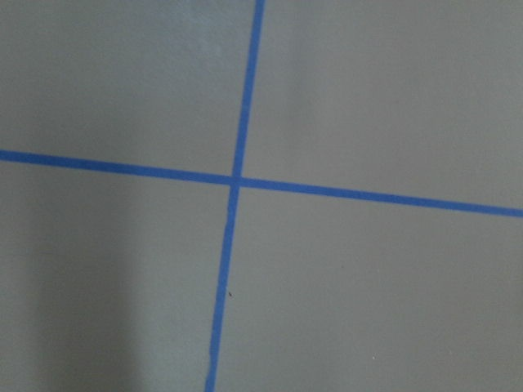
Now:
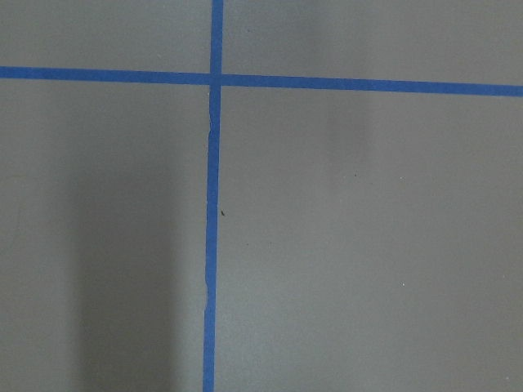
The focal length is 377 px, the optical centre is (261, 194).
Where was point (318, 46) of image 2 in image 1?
[320, 161]
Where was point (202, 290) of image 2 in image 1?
[206, 361]
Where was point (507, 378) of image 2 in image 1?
out of view
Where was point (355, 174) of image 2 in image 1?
[341, 267]
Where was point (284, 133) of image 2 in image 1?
[288, 230]
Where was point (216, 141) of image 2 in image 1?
[230, 232]
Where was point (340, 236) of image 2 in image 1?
[325, 318]
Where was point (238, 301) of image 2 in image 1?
[236, 372]
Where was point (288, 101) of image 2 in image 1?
[293, 204]
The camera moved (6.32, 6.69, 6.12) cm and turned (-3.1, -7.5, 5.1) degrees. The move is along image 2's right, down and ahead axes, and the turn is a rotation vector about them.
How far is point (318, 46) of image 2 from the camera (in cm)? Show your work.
In image 1: (320, 161)
Lens distortion: small
Corrected for the turn = (320, 161) rotated by (3.1, 7.5, -5.1) degrees = (368, 131)
Disparity in y = 131 - 46 = 85 px
Pixels from centre = 131 - 194 = -63 px
Depth = (focal length · move down - pixels from centre · move ahead) / disparity = (377 · 6.69 - (-63) · 6.12) / 85 = (2522.13 - (-385.56)) / 85 = 2907.69 / 85 = 34.2 cm
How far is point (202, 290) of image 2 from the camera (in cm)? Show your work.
In image 1: (206, 361)
Lens distortion: small
Corrected for the turn = (206, 361) rotated by (3.1, 7.5, -5.1) degrees = (270, 338)
Disparity in x = 270 - 202 = 68 px
Pixels from centre = 270 - 261 = 9 px
Depth = (focal length · move right - pixels from centre · move ahead) / disparity = (377 · 6.32 - 9 · 6.12) / 68 = (2382.64 - 55.08) / 68 = 2327.56 / 68 = 34.2 cm
